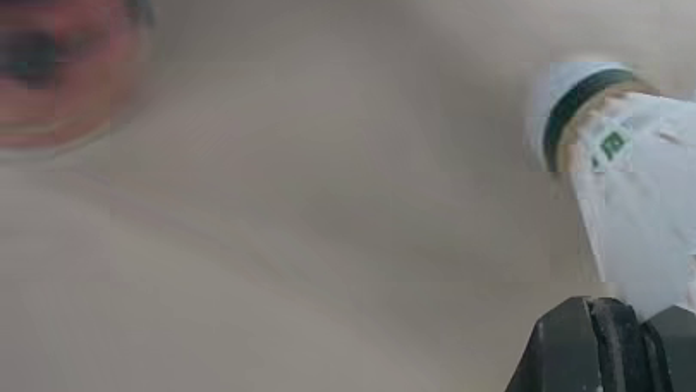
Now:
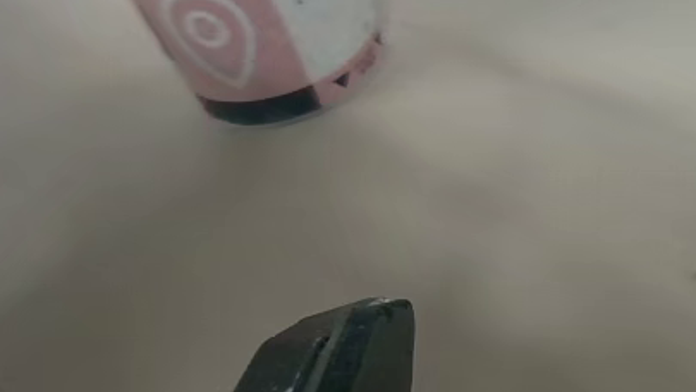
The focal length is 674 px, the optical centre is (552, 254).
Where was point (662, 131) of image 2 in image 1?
out of view
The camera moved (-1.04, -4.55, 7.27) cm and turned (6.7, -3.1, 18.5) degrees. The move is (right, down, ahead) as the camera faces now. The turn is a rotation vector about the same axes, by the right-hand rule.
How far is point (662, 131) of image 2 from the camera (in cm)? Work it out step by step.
Match in image 1: out of view, so can't triangulate
Estimated depth ≈ 19.4 cm
